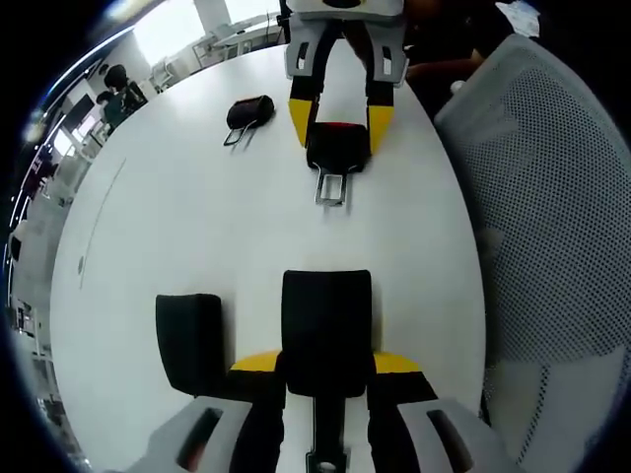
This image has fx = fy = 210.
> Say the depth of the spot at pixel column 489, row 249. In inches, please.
6 inches.
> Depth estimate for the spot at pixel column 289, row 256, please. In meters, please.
About 0.15 meters from the camera.
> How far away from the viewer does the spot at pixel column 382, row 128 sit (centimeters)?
Its depth is about 15 centimeters.
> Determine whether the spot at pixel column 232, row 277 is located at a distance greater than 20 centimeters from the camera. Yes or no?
No.
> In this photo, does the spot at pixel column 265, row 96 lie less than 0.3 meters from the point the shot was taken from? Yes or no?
Yes.
